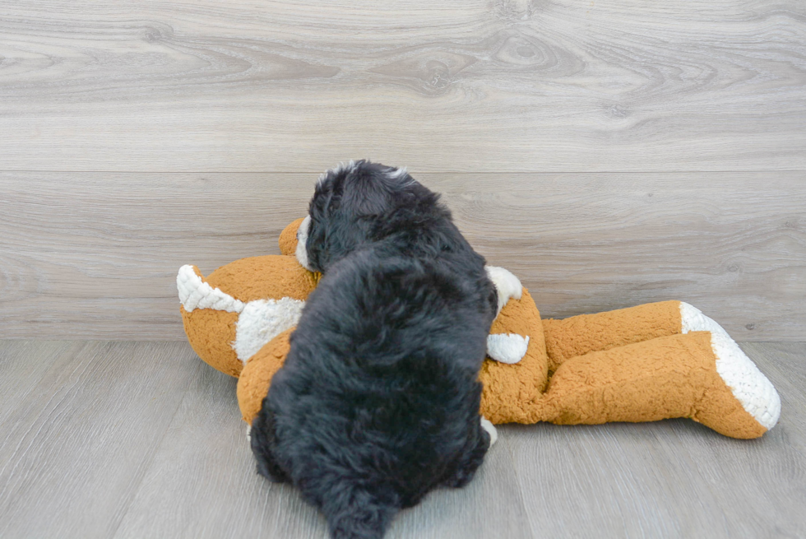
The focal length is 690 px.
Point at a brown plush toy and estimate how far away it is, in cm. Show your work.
Position in the image: (518, 350)
Opposite edges: (181, 309), (777, 396)
Apparent span = sqrt((777 - 181)**2 + (396 - 309)**2) = 602 px
Physical span ~ 61.0 cm
Distance = focal length * physical span / apparent span = 690 * 61.0 / 602 = 69.9 cm
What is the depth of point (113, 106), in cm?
77.4
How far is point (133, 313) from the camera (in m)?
0.86
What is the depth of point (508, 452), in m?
0.67
